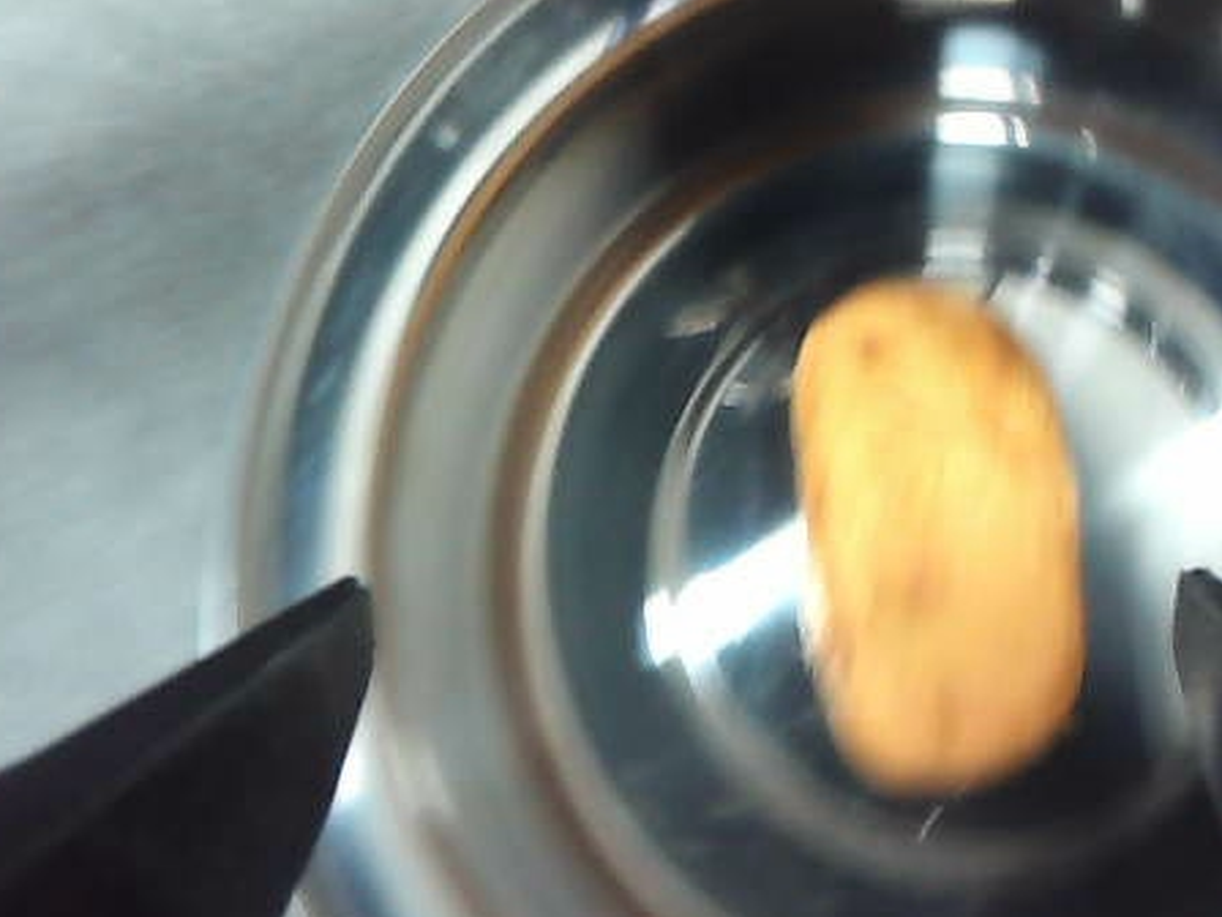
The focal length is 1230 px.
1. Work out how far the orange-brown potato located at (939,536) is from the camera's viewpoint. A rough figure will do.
22 cm or so.
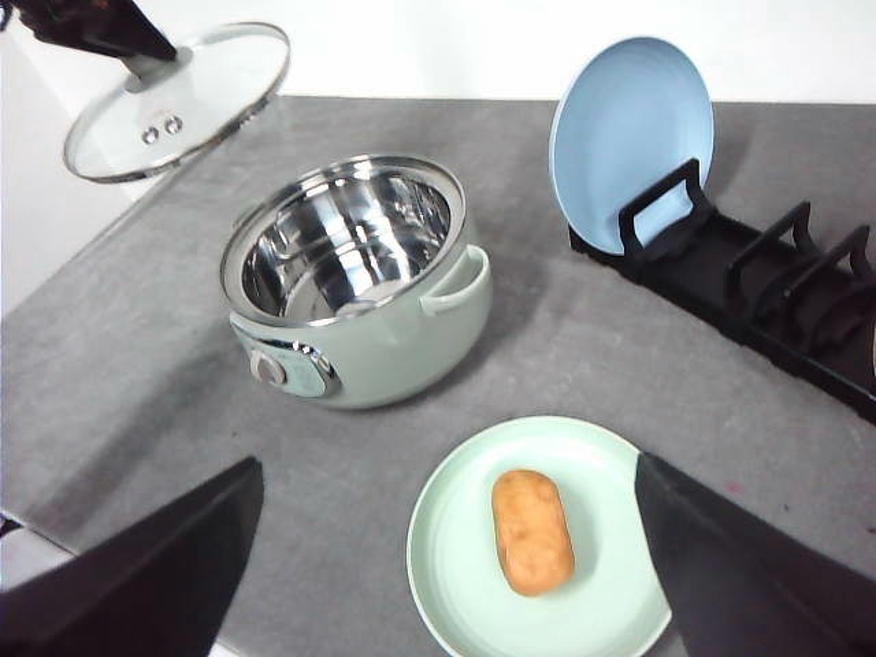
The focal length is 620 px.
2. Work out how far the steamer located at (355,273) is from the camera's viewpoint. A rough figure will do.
66 cm or so.
